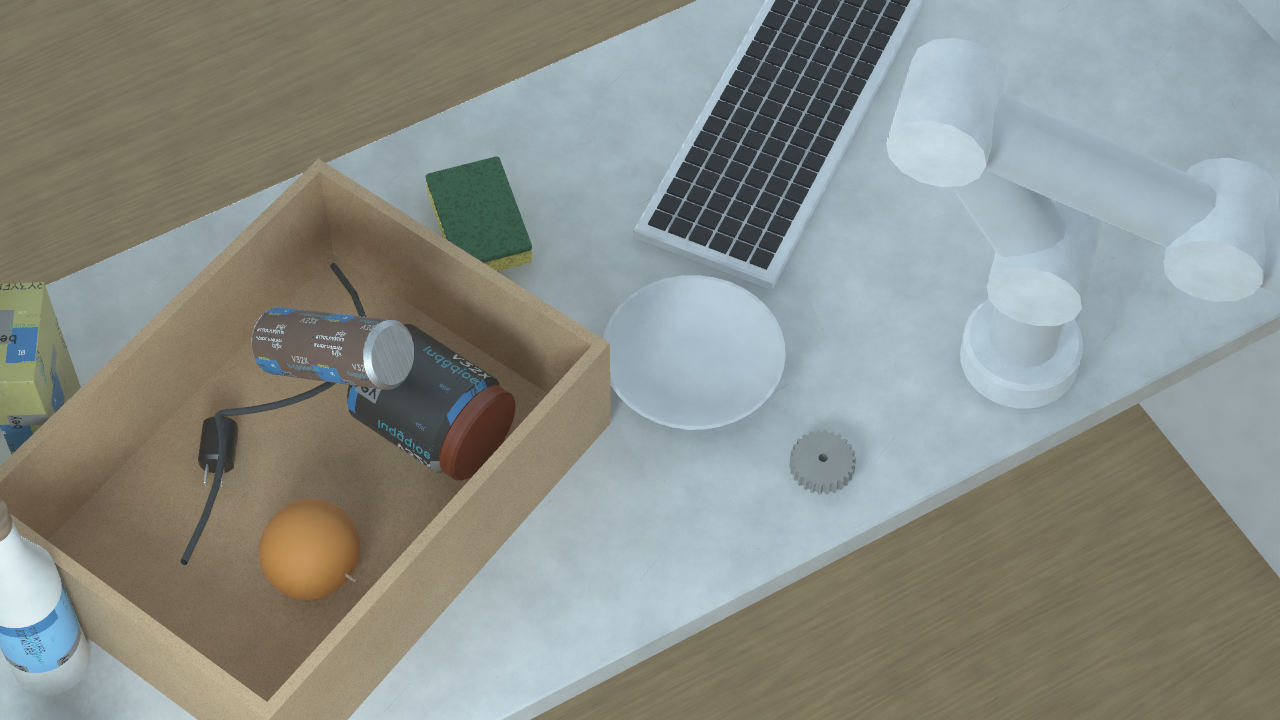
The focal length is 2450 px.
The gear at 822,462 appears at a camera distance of 6 feet.
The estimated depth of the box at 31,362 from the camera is 6 feet.
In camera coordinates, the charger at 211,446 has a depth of 6 feet.
